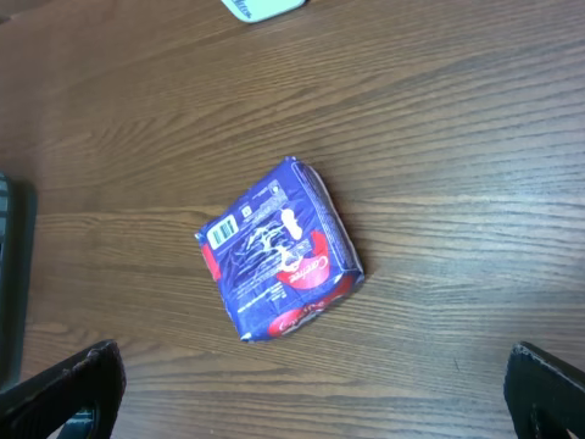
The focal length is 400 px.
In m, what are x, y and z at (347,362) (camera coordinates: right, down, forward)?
(0.051, 0.131, 0.359)

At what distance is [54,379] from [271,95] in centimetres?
39.7

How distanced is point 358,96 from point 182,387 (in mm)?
373

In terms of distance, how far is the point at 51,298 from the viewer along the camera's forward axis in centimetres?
60.7

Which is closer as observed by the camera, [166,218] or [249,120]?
[249,120]

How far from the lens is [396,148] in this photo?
356mm

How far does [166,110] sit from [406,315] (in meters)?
0.391

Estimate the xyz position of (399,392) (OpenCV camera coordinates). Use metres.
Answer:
(0.092, 0.148, 0.333)

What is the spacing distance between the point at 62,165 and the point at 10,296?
216 millimetres

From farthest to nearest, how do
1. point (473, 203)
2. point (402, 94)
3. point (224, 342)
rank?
point (224, 342) → point (402, 94) → point (473, 203)

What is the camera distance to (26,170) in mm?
686

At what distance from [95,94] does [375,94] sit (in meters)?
0.448

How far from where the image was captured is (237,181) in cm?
44.7

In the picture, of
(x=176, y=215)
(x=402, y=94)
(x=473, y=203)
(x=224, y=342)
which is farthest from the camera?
(x=176, y=215)

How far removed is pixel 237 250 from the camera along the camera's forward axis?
1.192ft

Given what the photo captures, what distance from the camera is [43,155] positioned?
26.05 inches

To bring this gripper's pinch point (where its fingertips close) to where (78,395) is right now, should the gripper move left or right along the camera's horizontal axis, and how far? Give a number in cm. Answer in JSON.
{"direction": "left", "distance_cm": 4.7}

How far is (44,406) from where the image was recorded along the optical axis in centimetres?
7.0

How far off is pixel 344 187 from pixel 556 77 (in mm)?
194

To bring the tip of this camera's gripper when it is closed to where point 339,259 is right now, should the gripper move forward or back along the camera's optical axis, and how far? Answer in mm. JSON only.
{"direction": "forward", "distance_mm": 214}

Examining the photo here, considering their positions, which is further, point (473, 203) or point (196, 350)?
point (196, 350)

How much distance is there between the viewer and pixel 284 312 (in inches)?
13.05

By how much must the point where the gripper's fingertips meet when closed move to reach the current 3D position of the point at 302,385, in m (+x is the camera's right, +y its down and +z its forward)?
(0.006, 0.126, 0.286)

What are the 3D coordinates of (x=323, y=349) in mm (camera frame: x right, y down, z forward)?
(30, 123, 373)

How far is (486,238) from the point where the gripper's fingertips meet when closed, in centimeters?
26.3

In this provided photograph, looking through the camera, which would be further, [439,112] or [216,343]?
[216,343]

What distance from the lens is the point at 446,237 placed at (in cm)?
32.5
